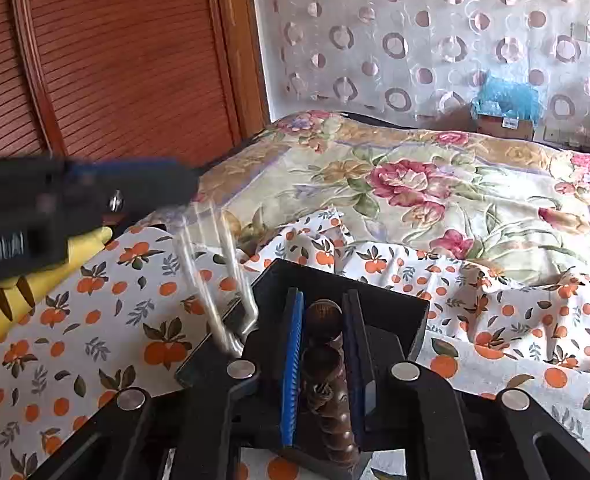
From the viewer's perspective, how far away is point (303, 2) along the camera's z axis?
1768mm

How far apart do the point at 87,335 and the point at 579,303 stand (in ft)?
2.299

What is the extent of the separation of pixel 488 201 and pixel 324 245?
509 millimetres

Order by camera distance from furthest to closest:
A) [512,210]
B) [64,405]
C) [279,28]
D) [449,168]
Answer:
[279,28] → [449,168] → [512,210] → [64,405]

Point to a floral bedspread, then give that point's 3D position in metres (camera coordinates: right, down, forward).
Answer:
(469, 194), at (0.488, -0.124, 0.912)

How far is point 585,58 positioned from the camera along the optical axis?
1.160m

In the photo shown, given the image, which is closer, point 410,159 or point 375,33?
point 410,159

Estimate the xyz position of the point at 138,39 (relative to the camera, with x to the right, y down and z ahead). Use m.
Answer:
(-0.475, -0.577, 0.861)

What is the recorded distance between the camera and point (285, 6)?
183.3 cm

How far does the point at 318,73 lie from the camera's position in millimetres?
2023

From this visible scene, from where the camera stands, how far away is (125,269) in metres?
0.401

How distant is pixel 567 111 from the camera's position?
53.98 inches

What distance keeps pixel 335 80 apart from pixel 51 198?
7.087ft

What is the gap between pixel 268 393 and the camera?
0.257ft

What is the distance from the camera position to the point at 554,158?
0.959 m

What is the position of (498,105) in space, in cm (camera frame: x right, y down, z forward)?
(104.2, -68.4, 153.2)

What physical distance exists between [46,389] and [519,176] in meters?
1.209

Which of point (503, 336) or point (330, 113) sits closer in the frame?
point (503, 336)
